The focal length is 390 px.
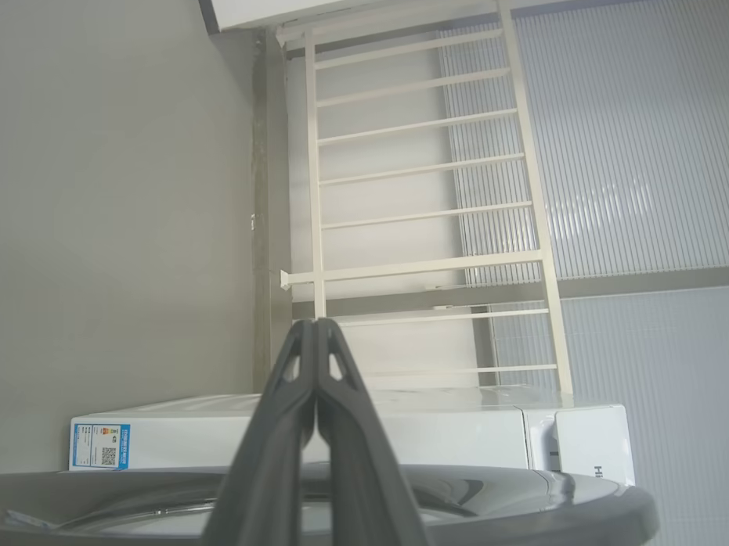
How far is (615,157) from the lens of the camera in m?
1.375

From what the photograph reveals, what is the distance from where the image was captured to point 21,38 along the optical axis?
51.1 centimetres

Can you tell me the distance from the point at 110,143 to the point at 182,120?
0.308 metres

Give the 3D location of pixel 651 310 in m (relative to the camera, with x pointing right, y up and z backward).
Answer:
(0.933, -0.121, -1.349)

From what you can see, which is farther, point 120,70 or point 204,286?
point 204,286

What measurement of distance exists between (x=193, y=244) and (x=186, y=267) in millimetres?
73

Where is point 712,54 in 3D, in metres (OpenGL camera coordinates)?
(1.174, 0.742, -1.349)

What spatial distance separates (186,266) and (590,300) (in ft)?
4.177

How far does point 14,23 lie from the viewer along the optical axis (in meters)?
0.501

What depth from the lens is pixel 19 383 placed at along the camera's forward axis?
1.560 ft

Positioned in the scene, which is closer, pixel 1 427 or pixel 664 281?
pixel 1 427

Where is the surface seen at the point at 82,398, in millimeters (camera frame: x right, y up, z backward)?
(-451, -203, -576)

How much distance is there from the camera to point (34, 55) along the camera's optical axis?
1.748 feet

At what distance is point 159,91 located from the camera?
85.9 cm

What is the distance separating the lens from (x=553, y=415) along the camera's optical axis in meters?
0.447

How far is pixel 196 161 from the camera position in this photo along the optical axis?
998 millimetres

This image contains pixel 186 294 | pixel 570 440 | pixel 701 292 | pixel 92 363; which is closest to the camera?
pixel 570 440

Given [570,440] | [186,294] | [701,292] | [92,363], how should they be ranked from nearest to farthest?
[570,440] < [92,363] < [186,294] < [701,292]

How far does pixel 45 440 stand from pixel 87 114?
0.545 metres

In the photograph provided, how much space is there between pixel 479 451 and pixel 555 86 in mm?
1380

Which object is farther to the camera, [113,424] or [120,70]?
[120,70]

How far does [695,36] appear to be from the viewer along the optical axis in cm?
135.3

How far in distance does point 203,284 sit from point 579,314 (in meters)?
1.200
